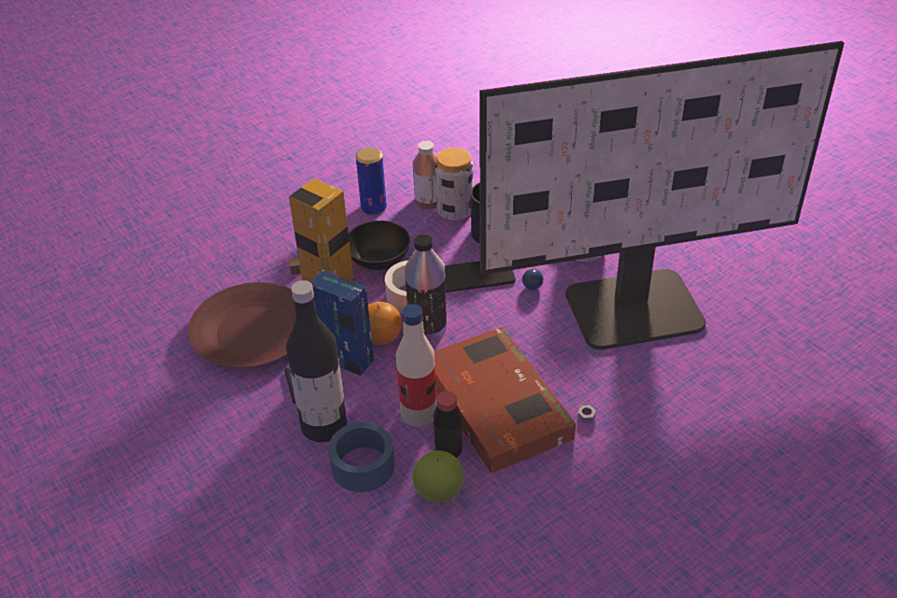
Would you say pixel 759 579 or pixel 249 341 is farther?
pixel 249 341

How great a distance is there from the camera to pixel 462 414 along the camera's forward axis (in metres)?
1.662

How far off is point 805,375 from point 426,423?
64.5 centimetres

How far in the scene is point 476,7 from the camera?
2747 mm

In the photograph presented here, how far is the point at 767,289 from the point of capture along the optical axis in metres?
1.917

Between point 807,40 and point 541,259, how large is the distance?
1.246 metres

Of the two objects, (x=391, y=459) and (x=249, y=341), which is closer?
(x=391, y=459)

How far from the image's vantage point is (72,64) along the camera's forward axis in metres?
2.583

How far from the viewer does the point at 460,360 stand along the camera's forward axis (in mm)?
1748

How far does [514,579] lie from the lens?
4.865ft

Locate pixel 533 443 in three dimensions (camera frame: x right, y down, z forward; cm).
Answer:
(13.1, 22.4, 162.2)

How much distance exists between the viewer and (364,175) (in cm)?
203.8

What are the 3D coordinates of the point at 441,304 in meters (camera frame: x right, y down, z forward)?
(-0.012, 0.009, 1.798)

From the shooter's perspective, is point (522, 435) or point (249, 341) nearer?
point (522, 435)

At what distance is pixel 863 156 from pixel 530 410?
104.9cm

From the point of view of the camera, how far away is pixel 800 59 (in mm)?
1587

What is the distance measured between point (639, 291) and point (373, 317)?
0.478 m
